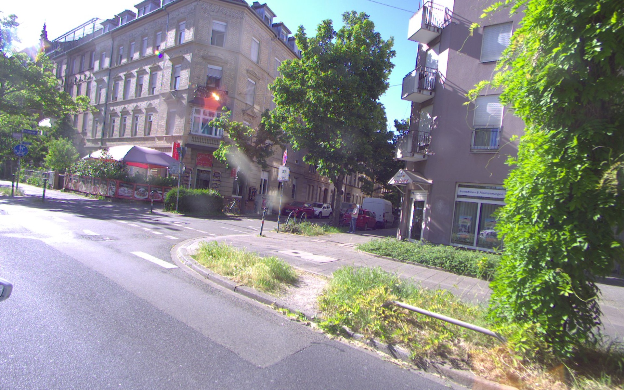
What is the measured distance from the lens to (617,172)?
3.23 metres

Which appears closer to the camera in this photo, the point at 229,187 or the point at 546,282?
the point at 546,282

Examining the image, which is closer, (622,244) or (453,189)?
(622,244)

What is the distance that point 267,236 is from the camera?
12016mm

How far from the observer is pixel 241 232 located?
13.1 metres

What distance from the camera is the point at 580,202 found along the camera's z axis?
3.42m

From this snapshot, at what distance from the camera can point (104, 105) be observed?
33636mm

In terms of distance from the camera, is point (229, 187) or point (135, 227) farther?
point (229, 187)

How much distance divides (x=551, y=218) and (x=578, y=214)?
255 mm

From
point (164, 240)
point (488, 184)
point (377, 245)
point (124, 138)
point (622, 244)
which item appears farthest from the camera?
point (124, 138)

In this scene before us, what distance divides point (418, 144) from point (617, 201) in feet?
42.3

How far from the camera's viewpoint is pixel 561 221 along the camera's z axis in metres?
3.49

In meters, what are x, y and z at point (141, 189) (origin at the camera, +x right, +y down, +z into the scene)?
(-10.72, -0.82, 19.95)

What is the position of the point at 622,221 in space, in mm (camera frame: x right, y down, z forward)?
(3117, 171, 3236)

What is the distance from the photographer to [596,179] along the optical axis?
10.8 feet

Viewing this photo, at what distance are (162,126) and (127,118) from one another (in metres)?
6.64

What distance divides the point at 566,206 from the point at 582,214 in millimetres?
163

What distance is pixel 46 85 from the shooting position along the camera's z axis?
67.4ft

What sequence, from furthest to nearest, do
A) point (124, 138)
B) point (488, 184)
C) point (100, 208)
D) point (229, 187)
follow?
point (124, 138) > point (229, 187) > point (100, 208) > point (488, 184)

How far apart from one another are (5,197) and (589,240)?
842 inches

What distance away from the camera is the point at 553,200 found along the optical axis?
351cm

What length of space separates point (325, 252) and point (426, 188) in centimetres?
760

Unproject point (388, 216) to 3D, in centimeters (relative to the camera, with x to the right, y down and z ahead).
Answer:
(633, 107, 2715)
